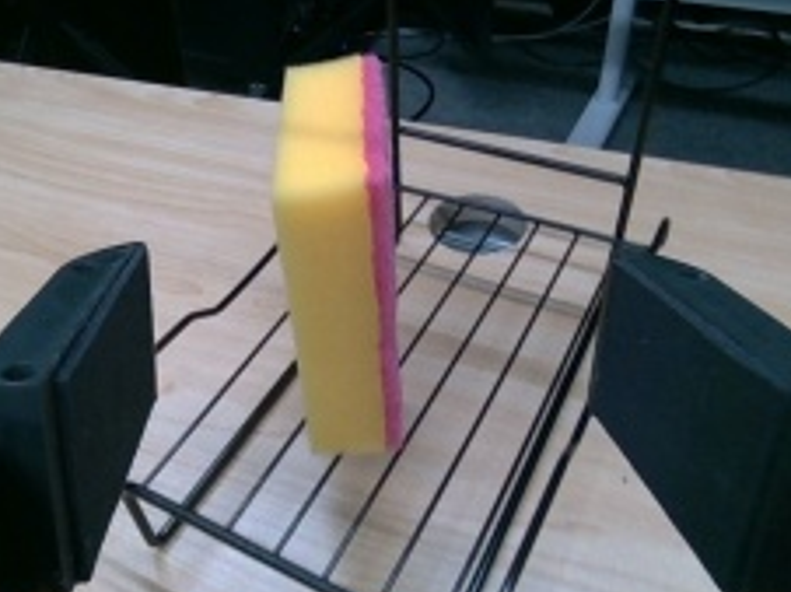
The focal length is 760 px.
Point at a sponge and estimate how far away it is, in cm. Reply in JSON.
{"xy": [334, 253], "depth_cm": 19.6}
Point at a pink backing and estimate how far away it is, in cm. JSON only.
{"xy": [379, 253], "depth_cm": 19.6}
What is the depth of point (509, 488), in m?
0.277
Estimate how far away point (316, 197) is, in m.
0.187
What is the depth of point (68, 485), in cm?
7.3
